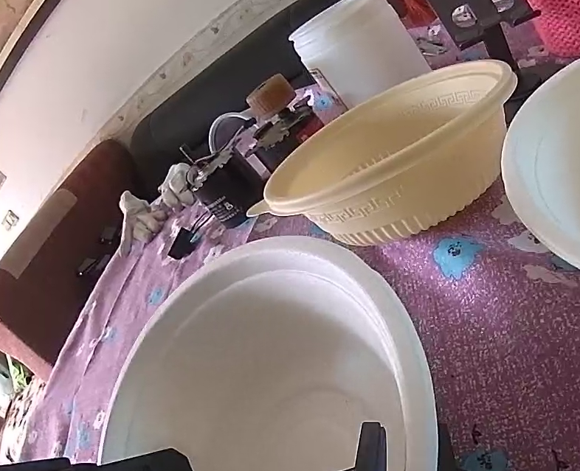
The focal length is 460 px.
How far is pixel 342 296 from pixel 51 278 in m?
1.539

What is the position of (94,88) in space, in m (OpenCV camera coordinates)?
(-0.905, -0.684, 1.844)

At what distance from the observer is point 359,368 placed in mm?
151

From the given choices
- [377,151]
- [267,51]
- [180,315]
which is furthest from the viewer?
[267,51]

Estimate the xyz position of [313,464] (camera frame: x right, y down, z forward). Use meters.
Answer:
(0.006, 0.086, 0.156)

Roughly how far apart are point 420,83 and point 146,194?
64.83 inches

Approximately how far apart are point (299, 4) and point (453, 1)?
128.6 cm

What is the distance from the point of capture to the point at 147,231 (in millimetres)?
635

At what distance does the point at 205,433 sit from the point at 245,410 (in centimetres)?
2.1

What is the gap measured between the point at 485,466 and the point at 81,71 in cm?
213.4

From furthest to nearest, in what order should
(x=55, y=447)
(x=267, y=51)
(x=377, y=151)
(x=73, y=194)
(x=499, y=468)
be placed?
(x=73, y=194) > (x=267, y=51) > (x=55, y=447) > (x=377, y=151) > (x=499, y=468)

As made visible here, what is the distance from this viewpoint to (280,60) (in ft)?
4.677

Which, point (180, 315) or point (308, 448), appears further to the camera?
point (180, 315)

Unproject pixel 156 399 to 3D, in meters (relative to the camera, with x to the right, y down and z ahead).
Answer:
(-0.061, 0.069, 0.185)

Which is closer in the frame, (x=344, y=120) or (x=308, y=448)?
(x=308, y=448)

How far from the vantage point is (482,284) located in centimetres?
16.4

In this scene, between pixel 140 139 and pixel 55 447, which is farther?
pixel 140 139

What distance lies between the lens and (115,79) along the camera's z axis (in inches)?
71.34

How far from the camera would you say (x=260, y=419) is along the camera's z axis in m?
0.180

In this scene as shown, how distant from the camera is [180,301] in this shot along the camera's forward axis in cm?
18.6

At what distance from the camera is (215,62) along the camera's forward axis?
5.207 feet

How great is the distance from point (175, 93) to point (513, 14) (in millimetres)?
1625

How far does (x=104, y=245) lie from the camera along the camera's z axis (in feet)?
5.210
